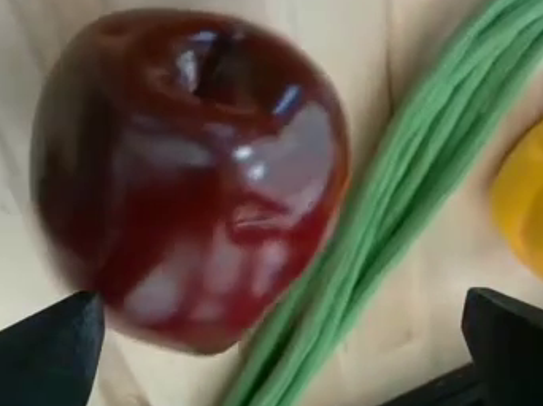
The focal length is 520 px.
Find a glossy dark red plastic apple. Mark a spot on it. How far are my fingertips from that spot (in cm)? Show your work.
Where the fingertips would meet: at (298, 321), depth: about 10.9 cm
Glossy dark red plastic apple: at (192, 154), depth: about 10.3 cm
Forward = object depth - fingertip depth = 10.3 - 10.9 = -0.6 cm
Right of the fingertips: about -2.1 cm
Down from the fingertips: about -3.4 cm
Total distance = sqrt(forward^2 + right^2 + down^2) = sqrt((-0.6)^2 + (-2.1)^2 + (-3.4)^2) = 4.0 cm
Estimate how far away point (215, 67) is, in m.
0.120
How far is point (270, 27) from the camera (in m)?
0.161
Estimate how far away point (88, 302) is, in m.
0.100
